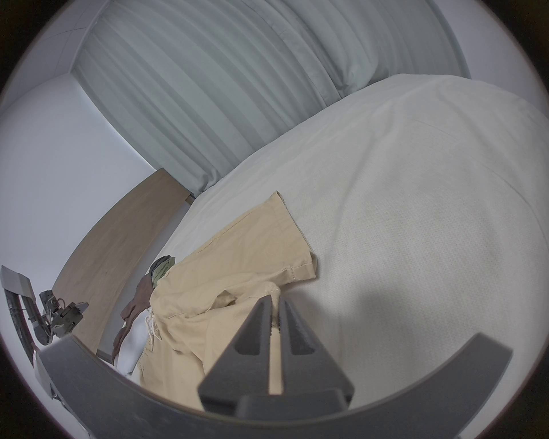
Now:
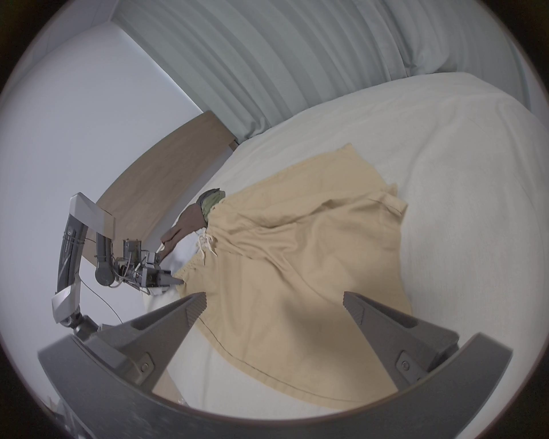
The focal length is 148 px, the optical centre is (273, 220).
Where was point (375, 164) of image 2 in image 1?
[298, 217]
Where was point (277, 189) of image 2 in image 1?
[203, 264]
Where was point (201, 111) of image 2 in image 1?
[154, 169]
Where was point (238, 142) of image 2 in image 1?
[194, 197]
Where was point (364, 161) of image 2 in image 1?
[287, 215]
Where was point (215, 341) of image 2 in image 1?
out of view
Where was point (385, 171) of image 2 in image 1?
[309, 226]
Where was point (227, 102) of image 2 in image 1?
[177, 158]
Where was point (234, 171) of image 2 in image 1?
[185, 232]
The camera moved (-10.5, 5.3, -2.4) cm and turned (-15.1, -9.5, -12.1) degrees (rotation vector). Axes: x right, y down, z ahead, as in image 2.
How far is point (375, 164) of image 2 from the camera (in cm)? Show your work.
Match in image 1: (298, 217)
Lens distortion: too large to triangulate
Depth by eye ≈ 22.8 cm
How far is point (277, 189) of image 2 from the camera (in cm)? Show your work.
Match in image 1: (203, 264)
Lens distortion: too large to triangulate
Depth by eye ≈ 32.2 cm
